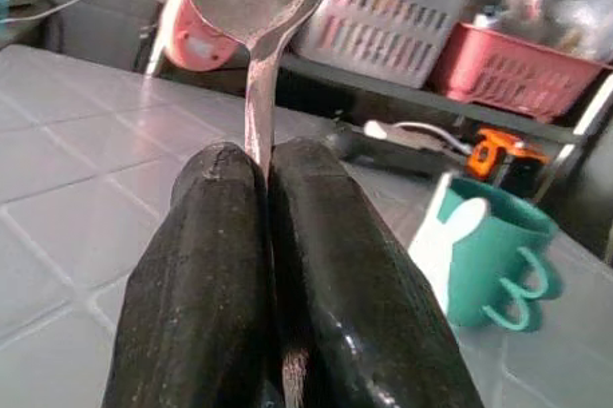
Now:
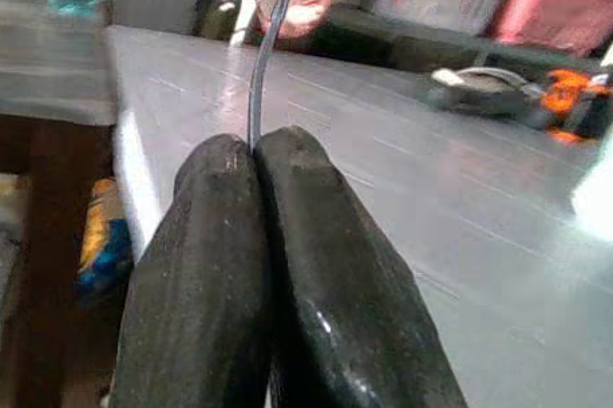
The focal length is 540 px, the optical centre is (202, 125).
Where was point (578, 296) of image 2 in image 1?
hidden
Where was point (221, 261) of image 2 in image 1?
on the gripper
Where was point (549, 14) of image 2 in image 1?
[501, 72]
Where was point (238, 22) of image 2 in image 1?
[153, 52]
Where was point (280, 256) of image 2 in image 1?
on the gripper
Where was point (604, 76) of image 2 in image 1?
[571, 147]
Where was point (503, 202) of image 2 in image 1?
hidden
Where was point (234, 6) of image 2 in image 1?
[149, 35]
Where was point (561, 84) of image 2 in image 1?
[487, 145]
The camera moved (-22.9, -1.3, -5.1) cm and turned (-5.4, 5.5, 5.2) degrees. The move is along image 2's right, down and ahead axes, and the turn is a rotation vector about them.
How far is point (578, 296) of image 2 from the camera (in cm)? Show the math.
Match in image 1: hidden, so can't triangulate
Depth by eye ~ 37.3 cm
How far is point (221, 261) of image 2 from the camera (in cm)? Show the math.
Match in image 1: it moves with the camera, so can't triangulate
Depth by eye ~ 6.2 cm
